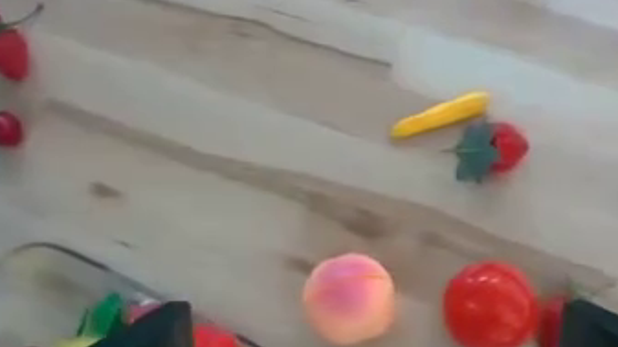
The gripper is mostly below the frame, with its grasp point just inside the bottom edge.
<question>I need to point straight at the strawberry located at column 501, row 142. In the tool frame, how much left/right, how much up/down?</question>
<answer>8.8 cm right, 2.4 cm down</answer>
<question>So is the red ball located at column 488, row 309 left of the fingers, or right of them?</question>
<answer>right</answer>
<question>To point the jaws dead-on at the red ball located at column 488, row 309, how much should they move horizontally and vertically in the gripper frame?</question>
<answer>7.4 cm right, 10.5 cm down</answer>
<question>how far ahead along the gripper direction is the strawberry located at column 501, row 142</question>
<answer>roughly 25.8 cm</answer>
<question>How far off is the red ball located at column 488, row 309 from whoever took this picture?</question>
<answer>roughly 33.3 cm</answer>
